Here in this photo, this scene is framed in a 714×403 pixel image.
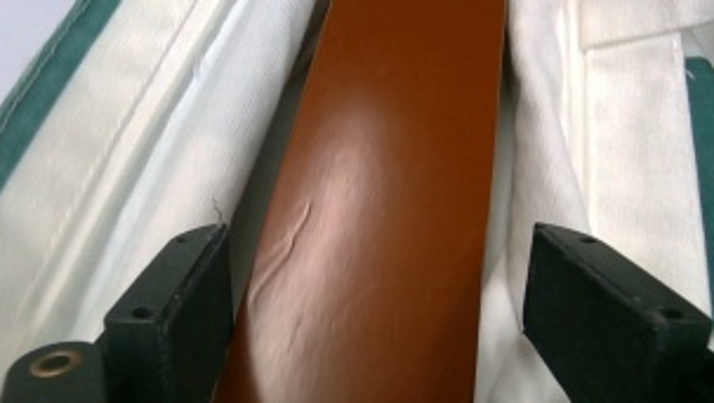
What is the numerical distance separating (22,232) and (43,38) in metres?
0.124

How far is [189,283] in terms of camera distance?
76 millimetres

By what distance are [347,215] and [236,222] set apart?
0.149 feet

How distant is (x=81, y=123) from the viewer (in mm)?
134

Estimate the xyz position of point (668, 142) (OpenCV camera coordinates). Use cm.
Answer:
(8.7, -1.6, 15.0)

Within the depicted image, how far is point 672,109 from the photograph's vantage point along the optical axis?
15.4cm

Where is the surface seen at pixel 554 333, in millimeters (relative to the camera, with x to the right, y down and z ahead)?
(35, 23, 90)

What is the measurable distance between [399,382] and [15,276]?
10.0 cm

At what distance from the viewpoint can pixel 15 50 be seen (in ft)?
0.677

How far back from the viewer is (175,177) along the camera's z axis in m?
0.132

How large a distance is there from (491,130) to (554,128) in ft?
0.130

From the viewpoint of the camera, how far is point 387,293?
0.094 meters

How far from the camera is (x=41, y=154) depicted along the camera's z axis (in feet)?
0.424

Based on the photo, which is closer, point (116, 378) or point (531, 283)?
point (116, 378)

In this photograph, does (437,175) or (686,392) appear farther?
(437,175)

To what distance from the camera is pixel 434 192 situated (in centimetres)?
10.4

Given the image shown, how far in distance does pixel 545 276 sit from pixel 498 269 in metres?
0.035

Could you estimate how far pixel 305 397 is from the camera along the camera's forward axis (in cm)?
8.6

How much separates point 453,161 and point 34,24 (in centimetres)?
20.1

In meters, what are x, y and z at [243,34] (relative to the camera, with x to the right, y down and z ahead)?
(-0.033, -0.049, 0.151)

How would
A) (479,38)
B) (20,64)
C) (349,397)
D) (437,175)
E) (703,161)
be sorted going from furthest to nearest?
(20,64)
(703,161)
(479,38)
(437,175)
(349,397)

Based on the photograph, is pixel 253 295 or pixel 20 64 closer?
pixel 253 295

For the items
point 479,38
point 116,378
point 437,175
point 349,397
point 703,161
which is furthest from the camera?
point 703,161
